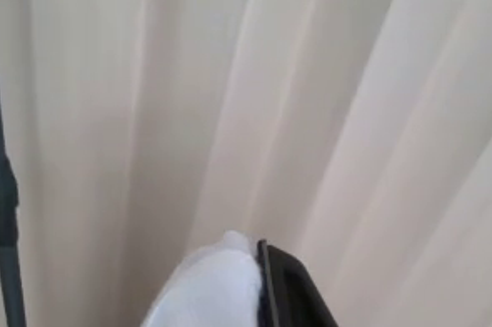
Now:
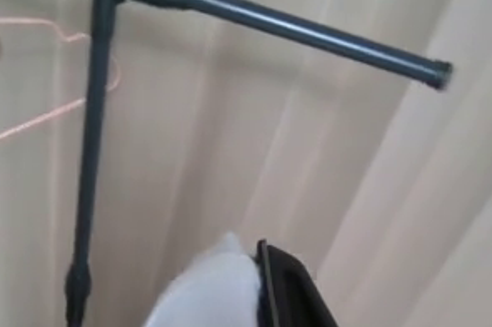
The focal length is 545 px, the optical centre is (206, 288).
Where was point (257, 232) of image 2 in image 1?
[243, 118]
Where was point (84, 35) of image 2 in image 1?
out of view
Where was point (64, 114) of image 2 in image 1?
out of view
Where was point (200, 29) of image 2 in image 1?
out of view
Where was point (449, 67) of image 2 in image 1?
out of view
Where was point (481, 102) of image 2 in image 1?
out of view
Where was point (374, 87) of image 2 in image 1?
out of view
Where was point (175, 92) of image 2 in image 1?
out of view
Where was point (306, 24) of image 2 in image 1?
out of view
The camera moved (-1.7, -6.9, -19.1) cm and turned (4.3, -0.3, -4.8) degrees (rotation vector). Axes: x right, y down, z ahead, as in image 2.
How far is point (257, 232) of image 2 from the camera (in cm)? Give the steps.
Same point in image 1: (243, 118)
Lens distortion: small
Corrected for the turn = (243, 118) rotated by (-4.3, 0.3, 4.8) degrees = (257, 166)
Disparity in y = 166 - 232 = -66 px
Pixels from centre = 166 - 288 = -122 px
Depth = (focal length · move down - pixels from centre · move ahead) / disparity = (545 · (-6.9) - (-122) · (-19.1)) / (-66) = (-3760.5 - 2330.2) / (-66) = -6090.7 / (-66) = 92.3 cm
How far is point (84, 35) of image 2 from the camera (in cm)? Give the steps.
Same point in image 1: out of view, so can't triangulate
Depth by eye ≈ 71.2 cm
